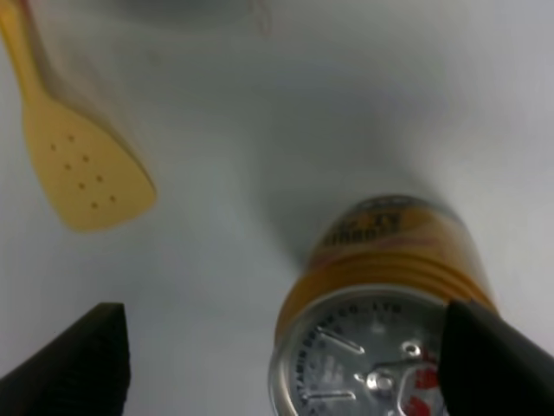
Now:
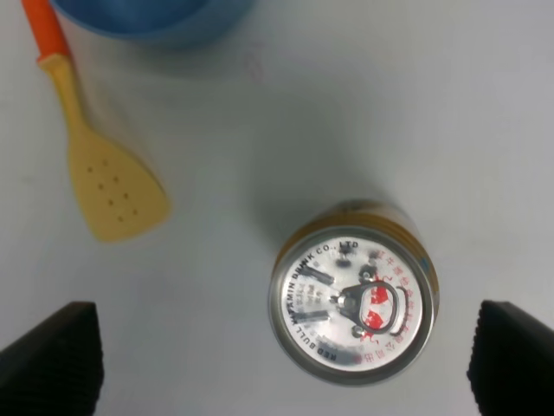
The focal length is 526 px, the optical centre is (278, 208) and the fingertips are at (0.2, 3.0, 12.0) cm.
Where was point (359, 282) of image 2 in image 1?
[399, 357]
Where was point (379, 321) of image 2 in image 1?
[425, 411]
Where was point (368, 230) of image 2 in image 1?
[415, 293]
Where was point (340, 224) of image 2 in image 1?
[376, 280]
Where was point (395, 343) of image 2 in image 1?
out of view
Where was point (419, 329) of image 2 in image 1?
out of view
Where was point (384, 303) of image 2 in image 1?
[434, 390]
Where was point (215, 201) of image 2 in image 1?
[211, 189]
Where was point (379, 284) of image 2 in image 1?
[428, 365]
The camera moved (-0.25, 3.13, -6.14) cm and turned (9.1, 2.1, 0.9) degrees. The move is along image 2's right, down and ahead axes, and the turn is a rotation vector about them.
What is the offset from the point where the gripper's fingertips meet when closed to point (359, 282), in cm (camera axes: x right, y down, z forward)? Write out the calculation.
Same point in image 1: (399, 357)
Lens distortion: small
With the camera's turn undone = (399, 357) rotated by (-9.1, -2.1, -0.9) degrees = (389, 449)
Parallax in y = 449 - 282 = 167 px
Pixels from centre = 449 - 208 = 241 px
Depth = (focal length * move down - pixels from centre * move ahead) / parallax = (526 * 3.13 - 241 * (-6.14)) / 167 = (1646.38 - (-1479.74)) / 167 = 3126.12 / 167 = 18.7 cm
Right of the camera = (x - centre x) * depth / focal length = (359 - 278) * 18.7 / 526 = 2.9 cm
Down from the camera = (y - centre y) * depth / focal length = (282 - 208) * 18.7 / 526 = 2.6 cm
Offset = (right, down, depth) - fingertips = (2.9, 2.6, 18.7) - (0.2, 3.0, 12.0) = (2.7, -0.4, 6.7) cm
Between the fingers? no
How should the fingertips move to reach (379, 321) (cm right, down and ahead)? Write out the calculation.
Same point in image 1: (425, 411)
Lens distortion: small
With the camera's turn undone = (425, 411) rotated by (-9.1, -2.1, -0.9) degrees = (419, 509)
Parallax in y = 509 - 321 = 188 px
Pixels from centre = 509 - 208 = 301 px
Depth = (focal length * move down - pixels from centre * move ahead) / parallax = (526 * 3.13 - 301 * (-6.14)) / 188 = (1646.38 - (-1848.14)) / 188 = 3494.52 / 188 = 18.6 cm
Right of the camera = (x - centre x) * depth / focal length = (379 - 278) * 18.6 / 526 = 3.6 cm
Down from the camera = (y - centre y) * depth / focal length = (321 - 208) * 18.6 / 526 = 4.0 cm
Offset = (right, down, depth) - fingertips = (3.6, 4.0, 18.6) - (0.2, 3.0, 12.0) = (3.4, 1.0, 6.6) cm
Between the fingers? no
